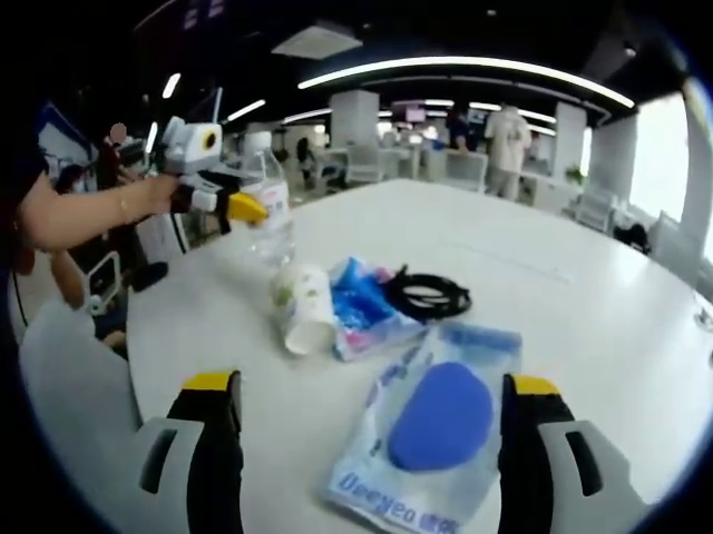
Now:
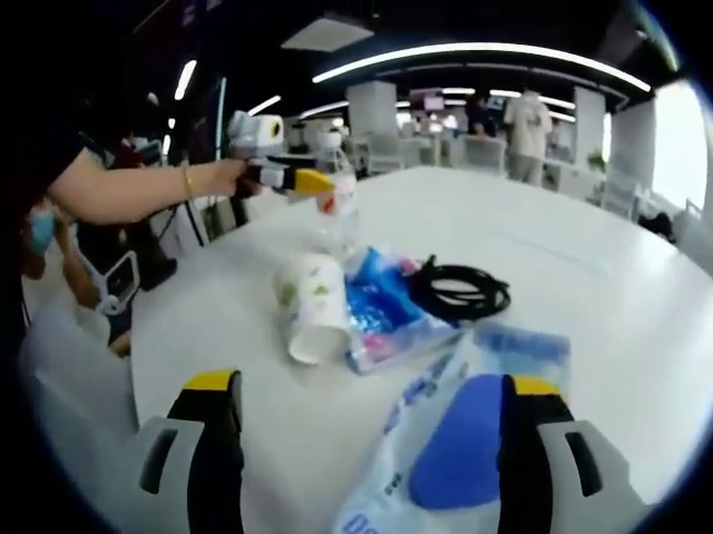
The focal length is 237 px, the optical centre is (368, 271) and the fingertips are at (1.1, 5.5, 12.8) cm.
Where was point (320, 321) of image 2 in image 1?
[312, 317]
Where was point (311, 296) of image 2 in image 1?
[304, 297]
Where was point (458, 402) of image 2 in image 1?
[426, 383]
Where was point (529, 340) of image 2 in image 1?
[486, 336]
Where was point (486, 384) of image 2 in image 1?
[450, 370]
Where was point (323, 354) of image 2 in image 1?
[314, 346]
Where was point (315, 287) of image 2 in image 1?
[307, 290]
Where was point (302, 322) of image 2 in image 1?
[298, 318]
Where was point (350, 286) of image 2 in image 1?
[334, 290]
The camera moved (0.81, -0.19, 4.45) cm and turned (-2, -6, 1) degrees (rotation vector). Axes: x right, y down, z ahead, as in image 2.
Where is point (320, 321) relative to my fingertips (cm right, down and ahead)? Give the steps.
Same point in image 1: (312, 317)
Lens distortion: small
Without the rotation = (312, 317) rotated by (2, 6, -1) degrees = (339, 308)
Disparity in x = 339 − 320 = 19 px
Pixels from centre = 339 − 368 = -29 px
Depth = (focal length × move right − pixels from centre × move ahead) ÷ disparity = (237 × 0.81 − (-29) × 4.45) ÷ 19 = (191.97 − (-129.05)) ÷ 19 = 321.02 ÷ 19 = 16.9 cm
Right of the camera = (x − centre x) × depth ÷ focal length = (320 − 368) × 16.9 ÷ 237 = -3.4 cm
Down from the camera = (y − centre y) × depth ÷ focal length = (321 − 271) × 16.9 ÷ 237 = 3.6 cm
Offset = (right, down, depth) − fingertips = (-3.4, 3.6, 16.9) − (1.1, 5.5, 12.8) = (-4.5, -1.9, 4.1) cm
Would closing now pinch that exact spot? no
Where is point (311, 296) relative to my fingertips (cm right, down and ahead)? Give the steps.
Same point in image 1: (304, 297)
Lens distortion: small
Without the rotation = (304, 297) rotated by (2, 6, -1) degrees = (331, 289)
Disparity in x = 331 − 311 = 20 px
Pixels from centre = 331 − 368 = -37 px
Depth = (focal length × move right − pixels from centre × move ahead) ÷ disparity = (237 × 0.81 − (-37) × 4.45) ÷ 20 = (191.97 − (-164.65)) ÷ 20 = 356.62 ÷ 20 = 17.8 cm
Right of the camera = (x − centre x) × depth ÷ focal length = (311 − 368) × 17.8 ÷ 237 = -4.3 cm
Down from the camera = (y − centre y) × depth ÷ focal length = (296 − 271) × 17.8 ÷ 237 = 1.9 cm
Offset = (right, down, depth) − fingertips = (-4.3, 1.9, 17.8) − (1.1, 5.5, 12.8) = (-5.4, -3.6, 5.0) cm
Would closing now pinch that exact spot? no
